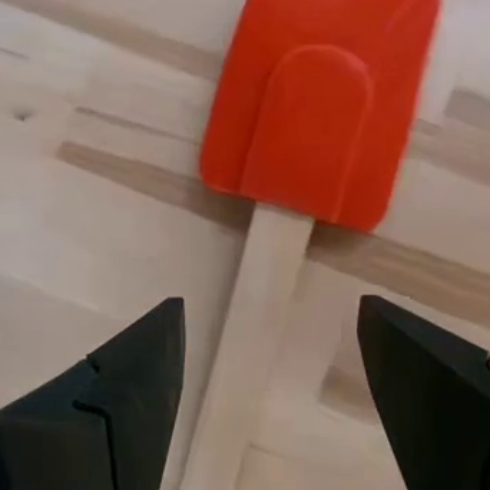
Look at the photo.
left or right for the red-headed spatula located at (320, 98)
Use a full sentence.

To line up with the red-headed spatula located at (320, 98), the gripper must shift right.

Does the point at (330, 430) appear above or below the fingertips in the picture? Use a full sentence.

The point at (330, 430) appears below the fingertips in the picture.

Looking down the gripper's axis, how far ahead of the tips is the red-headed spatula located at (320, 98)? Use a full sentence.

Along where the gripper points, the separation between its tips and the red-headed spatula located at (320, 98) is 5 cm.

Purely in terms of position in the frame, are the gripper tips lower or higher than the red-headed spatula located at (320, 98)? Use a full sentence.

In the frame, the gripper tips appear lower than the red-headed spatula located at (320, 98).

